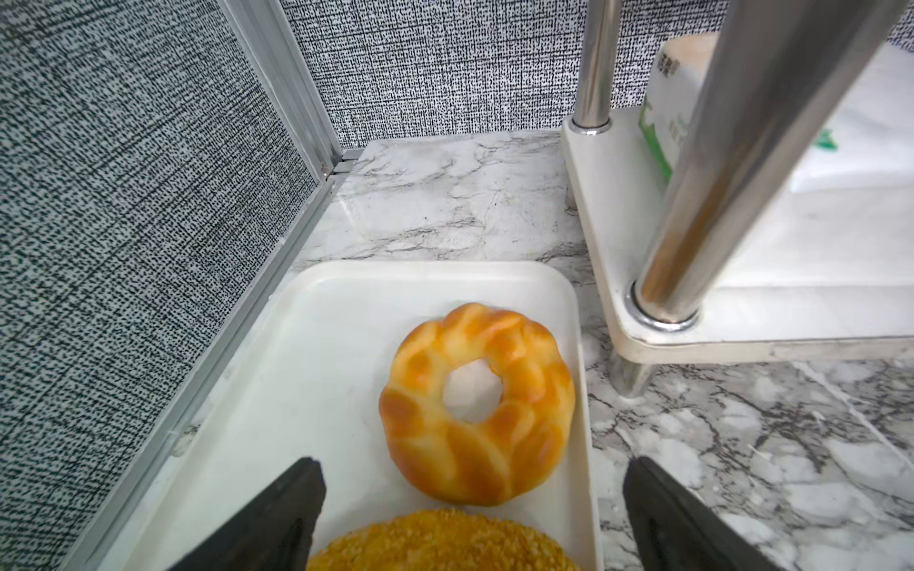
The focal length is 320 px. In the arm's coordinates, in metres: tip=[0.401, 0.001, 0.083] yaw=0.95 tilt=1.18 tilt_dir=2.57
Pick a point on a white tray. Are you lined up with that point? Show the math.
White tray: at (296, 407)
Where the gripper would land, going straight down: (481, 506)
Gap right in the image ≈ -0.114 m
Gap up in the image ≈ 0.053 m
Image right, in the arm's axes = (cos(yaw), sin(yaw)) = (cos(0.95), sin(0.95)) = (0.582, 0.813)
Image up, in the arm's axes = (-sin(yaw), cos(yaw)) = (-0.813, 0.582)
Move = gap right * image right + gap up * image up = -0.114 * (0.582, 0.813) + 0.053 * (-0.813, 0.582) = (-0.109, -0.062) m
New position = tip + move = (0.401, 0.001) + (-0.109, -0.062) = (0.292, -0.061) m
Length of the move = sqrt((-0.109)^2 + (-0.062)^2) = 0.125 m
Lined up (within 0.02 m)? 0.125 >= 0.02, so no
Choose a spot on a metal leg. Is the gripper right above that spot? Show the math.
Metal leg: at (630, 375)
Where the gripper would land, going straight down: (481, 506)
Gap right in the image ≈ 0.079 m
Gap up in the image ≈ 0.051 m
Image right, in the arm's axes = (cos(yaw), sin(yaw)) = (cos(0.95), sin(0.95)) = (0.582, 0.813)
Image up, in the arm's axes = (-sin(yaw), cos(yaw)) = (-0.813, 0.582)
Move = gap right * image right + gap up * image up = 0.079 * (0.582, 0.813) + 0.051 * (-0.813, 0.582) = (0.005, 0.094) m
New position = tip + move = (0.401, 0.001) + (0.005, 0.094) = (0.406, 0.095) m
Length of the move = sqrt(0.005^2 + 0.094^2) = 0.094 m
Lined up (within 0.02 m)? 0.094 >= 0.02, so no
